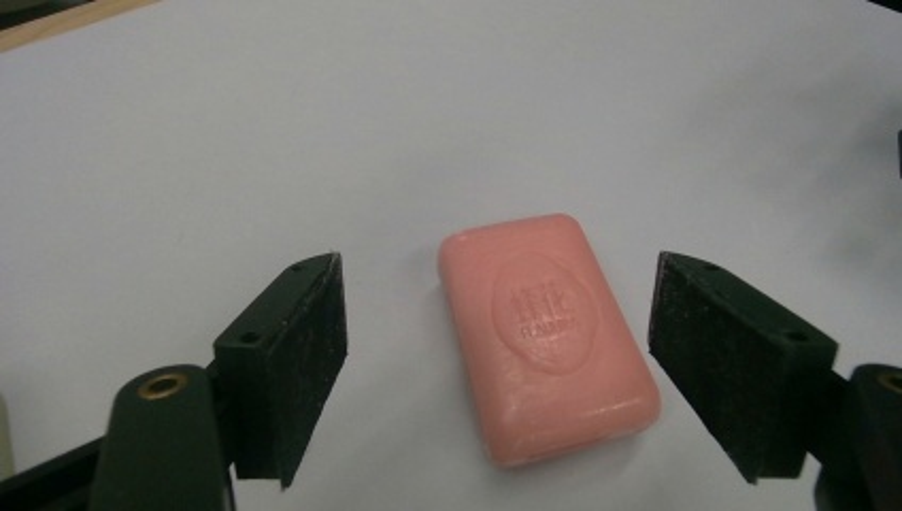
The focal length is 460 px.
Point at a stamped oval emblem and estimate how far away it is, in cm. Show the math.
Location: (543, 311)
Edges: (499, 270), (585, 356)
Apparent span = sqrt((585 - 499)^2 + (356 - 270)^2) = 122 px
Real span: about 3.8 cm
Depth = focal length * real span / apparent span = 460 * 3.8 / 122 = 14.3 cm
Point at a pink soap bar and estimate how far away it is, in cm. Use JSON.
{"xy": [562, 384], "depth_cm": 13.2}
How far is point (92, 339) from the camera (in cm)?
17.0
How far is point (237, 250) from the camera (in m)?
0.192
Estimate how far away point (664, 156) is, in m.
0.221
